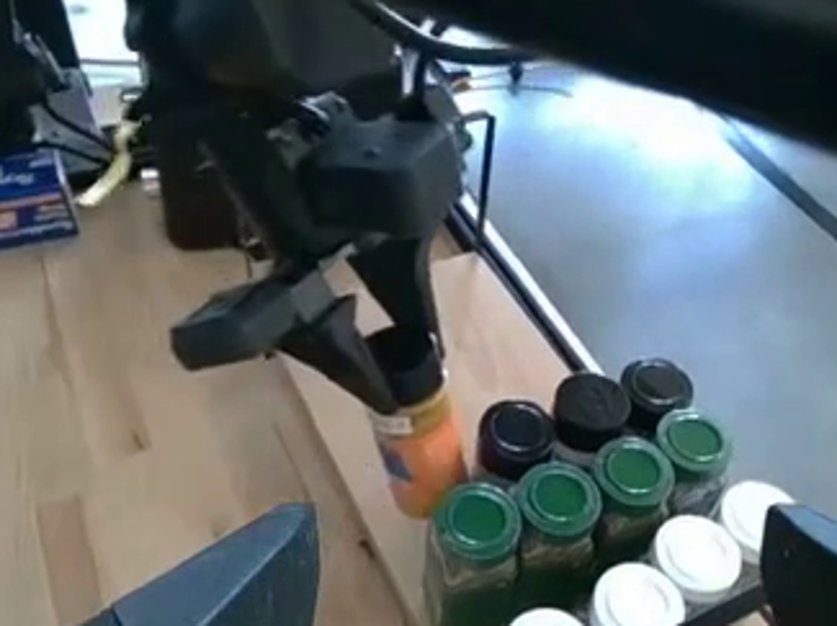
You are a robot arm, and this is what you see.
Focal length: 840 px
<question>From the camera's view, which way should the gripper move to get away from the black lid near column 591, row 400: right or left?</question>
<answer>left</answer>
<question>If one sentence says the dark-lidded spice jar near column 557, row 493 is not left of centre and another says the dark-lidded spice jar is not right of centre, which sentence is wrong, the first or the second?</question>
<answer>the second</answer>
<question>From the camera's view, to which side is the black lid displaced from the gripper, right or left?</question>
<answer>right</answer>
